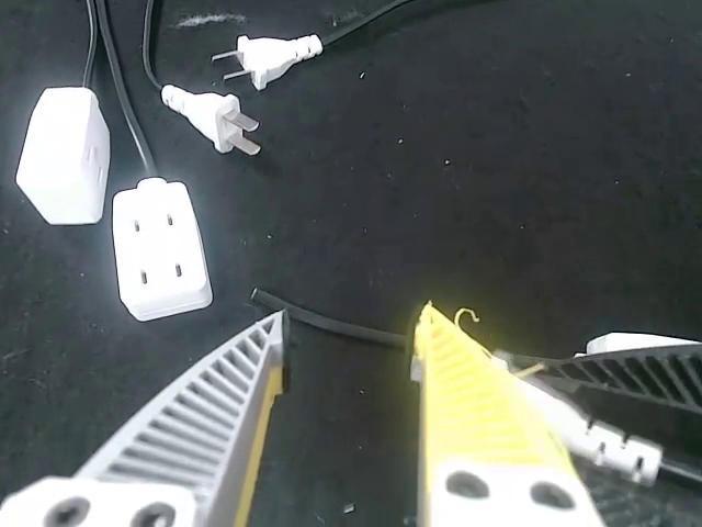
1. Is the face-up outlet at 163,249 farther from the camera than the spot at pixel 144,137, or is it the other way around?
spot at pixel 144,137
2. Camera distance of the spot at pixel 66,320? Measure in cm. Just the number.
19
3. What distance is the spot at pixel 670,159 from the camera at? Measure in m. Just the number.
0.25
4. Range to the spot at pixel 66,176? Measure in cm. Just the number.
18
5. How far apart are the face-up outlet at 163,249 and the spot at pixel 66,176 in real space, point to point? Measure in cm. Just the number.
4
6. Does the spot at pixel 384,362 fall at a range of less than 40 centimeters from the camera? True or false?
true
